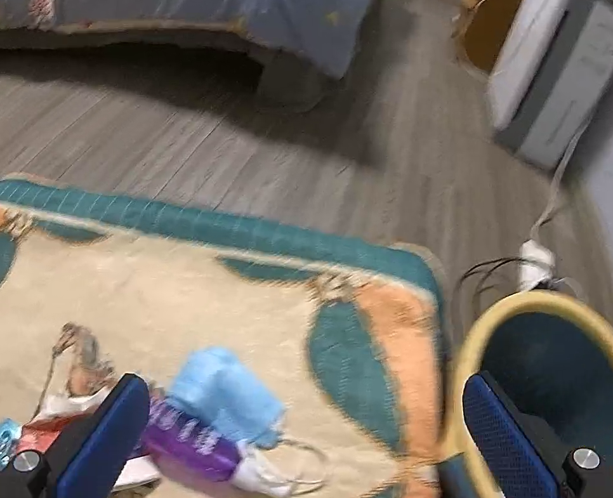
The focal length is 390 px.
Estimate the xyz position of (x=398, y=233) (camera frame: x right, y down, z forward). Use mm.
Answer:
(179, -32, 745)

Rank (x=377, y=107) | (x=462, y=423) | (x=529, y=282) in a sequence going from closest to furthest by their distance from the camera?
(x=462, y=423) → (x=529, y=282) → (x=377, y=107)

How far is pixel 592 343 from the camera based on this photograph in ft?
1.104

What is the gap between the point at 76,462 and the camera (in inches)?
2.47

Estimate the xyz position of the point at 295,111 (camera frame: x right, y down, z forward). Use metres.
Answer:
(-0.028, -0.350, 0.949)

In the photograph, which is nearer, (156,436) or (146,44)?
(156,436)

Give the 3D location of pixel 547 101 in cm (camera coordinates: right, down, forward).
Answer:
(68.5, -43.1, 90.3)

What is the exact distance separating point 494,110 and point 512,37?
28.3 cm

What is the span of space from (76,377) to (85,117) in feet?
2.664

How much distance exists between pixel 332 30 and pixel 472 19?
1.021m

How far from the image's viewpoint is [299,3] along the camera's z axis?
68.7cm

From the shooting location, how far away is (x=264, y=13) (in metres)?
0.708

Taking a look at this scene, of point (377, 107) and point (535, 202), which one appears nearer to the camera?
point (535, 202)

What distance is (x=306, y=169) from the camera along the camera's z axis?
0.816 meters

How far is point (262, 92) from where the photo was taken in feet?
3.060

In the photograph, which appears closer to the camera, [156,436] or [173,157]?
[156,436]

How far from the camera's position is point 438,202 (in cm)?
82.7

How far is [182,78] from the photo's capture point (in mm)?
991

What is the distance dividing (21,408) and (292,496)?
0.727 ft

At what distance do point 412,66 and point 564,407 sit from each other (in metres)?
1.297

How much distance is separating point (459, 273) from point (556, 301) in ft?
1.201

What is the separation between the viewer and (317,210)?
0.744 m

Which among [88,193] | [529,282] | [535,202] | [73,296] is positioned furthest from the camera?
[535,202]
